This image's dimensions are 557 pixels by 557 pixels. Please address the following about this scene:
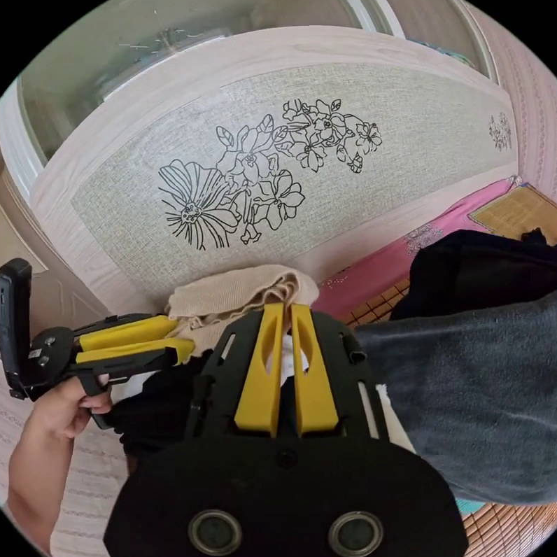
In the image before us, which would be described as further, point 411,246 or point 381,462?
point 411,246

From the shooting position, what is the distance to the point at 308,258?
0.304 m

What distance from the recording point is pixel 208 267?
0.901ft

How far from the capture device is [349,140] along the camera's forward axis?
9.11 inches

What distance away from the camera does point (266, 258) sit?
28.8cm

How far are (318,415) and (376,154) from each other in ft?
1.103

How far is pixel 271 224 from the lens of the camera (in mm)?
267

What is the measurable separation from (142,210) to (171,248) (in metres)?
0.065

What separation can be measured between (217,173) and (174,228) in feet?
0.293

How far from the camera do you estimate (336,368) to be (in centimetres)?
7.1

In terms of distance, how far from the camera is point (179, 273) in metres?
0.268

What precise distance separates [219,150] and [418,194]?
1.126ft

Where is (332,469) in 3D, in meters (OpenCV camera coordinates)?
(0.014, 0.049, 0.034)

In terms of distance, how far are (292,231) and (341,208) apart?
84mm

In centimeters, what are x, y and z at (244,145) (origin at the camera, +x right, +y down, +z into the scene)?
(-4.2, -16.3, 20.9)

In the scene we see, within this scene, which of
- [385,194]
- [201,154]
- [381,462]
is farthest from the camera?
[385,194]

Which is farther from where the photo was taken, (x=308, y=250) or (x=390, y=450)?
(x=308, y=250)

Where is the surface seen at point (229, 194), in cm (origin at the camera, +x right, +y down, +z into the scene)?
(-6.2, -10.8, 23.5)

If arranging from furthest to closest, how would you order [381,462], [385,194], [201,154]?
[385,194] > [201,154] > [381,462]

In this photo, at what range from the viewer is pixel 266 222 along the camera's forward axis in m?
0.265

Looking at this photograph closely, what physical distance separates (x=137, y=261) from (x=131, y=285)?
1.73 inches

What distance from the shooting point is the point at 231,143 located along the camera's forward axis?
0.669ft

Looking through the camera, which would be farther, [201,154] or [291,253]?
[291,253]
